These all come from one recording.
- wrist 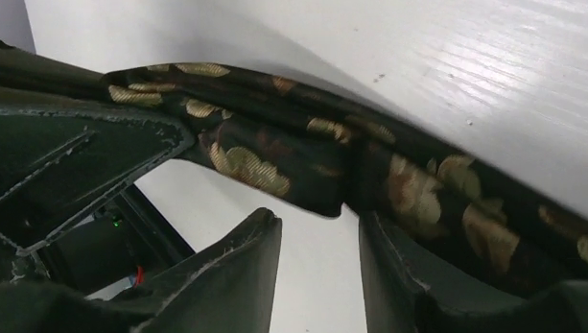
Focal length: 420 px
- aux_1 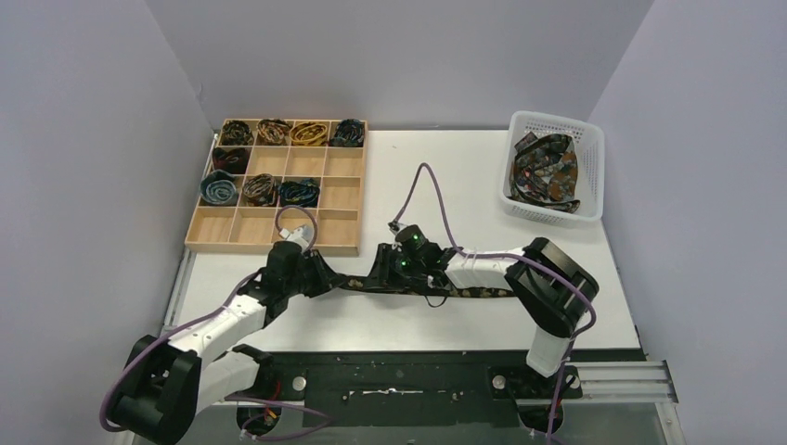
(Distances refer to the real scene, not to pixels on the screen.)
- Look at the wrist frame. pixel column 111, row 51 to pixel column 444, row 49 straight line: 27.1 cm.
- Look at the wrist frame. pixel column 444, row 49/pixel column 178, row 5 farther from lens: Pixel column 178, row 5.
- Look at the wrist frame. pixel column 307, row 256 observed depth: 21.0 cm.
